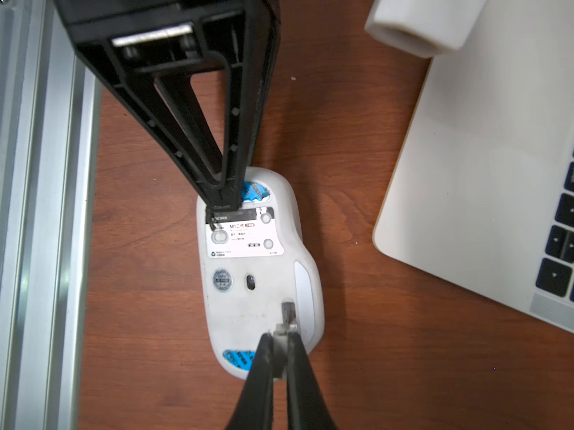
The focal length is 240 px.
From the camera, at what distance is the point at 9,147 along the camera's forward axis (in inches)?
6.92

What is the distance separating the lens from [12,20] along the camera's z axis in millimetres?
184

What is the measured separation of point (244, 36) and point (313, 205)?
0.100 metres

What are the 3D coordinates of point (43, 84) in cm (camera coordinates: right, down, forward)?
(-18.6, -9.3, 17.9)

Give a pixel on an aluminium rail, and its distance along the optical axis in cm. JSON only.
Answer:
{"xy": [42, 224], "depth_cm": 17.0}

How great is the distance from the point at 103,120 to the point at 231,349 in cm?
17.5

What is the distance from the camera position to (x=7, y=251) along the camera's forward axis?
169 millimetres

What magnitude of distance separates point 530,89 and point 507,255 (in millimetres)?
100

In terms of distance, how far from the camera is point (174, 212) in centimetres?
16.6

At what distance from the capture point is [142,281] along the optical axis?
16.3 cm

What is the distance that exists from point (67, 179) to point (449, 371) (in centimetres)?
28.1

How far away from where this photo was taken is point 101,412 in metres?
0.157

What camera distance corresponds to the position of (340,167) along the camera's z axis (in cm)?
16.1

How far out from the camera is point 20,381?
0.162 meters

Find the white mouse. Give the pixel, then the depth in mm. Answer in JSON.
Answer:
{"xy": [248, 268], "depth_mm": 125}

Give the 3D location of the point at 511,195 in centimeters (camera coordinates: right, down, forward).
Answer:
(13.6, -1.1, 14.8)
